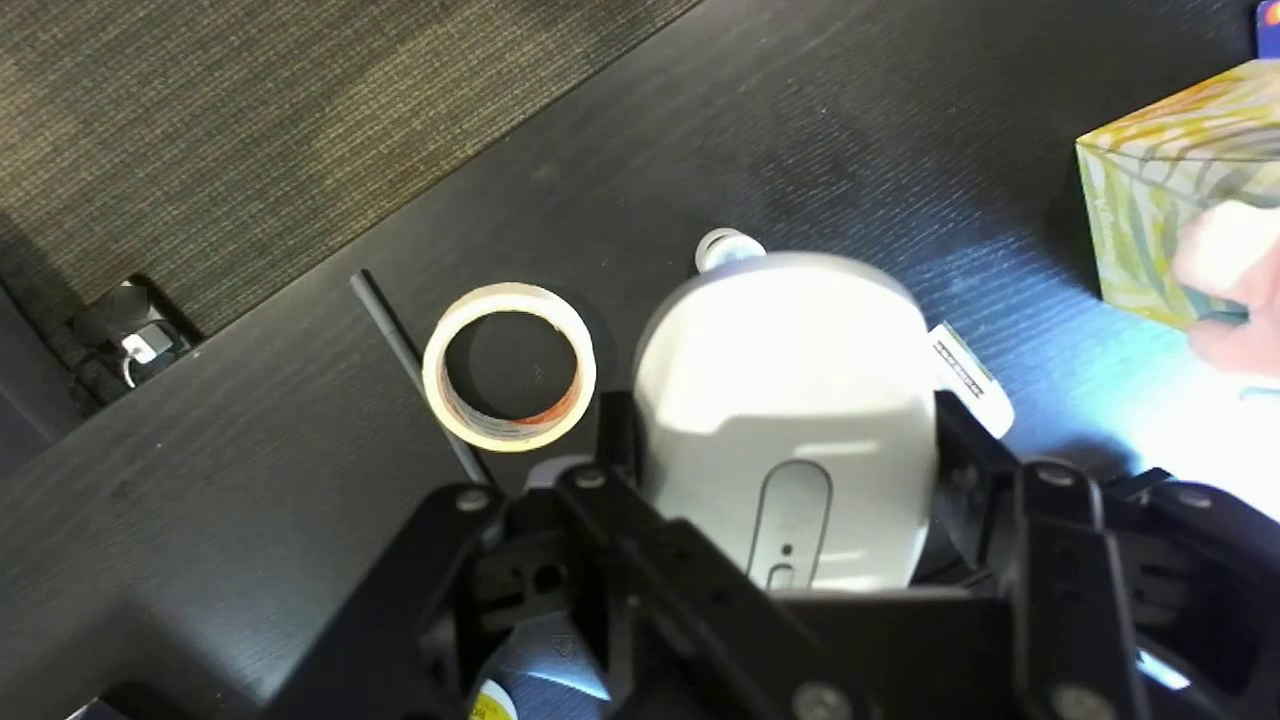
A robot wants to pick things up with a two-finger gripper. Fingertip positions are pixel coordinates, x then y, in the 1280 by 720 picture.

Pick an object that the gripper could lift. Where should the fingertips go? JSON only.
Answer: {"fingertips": [[554, 368], [610, 375]]}

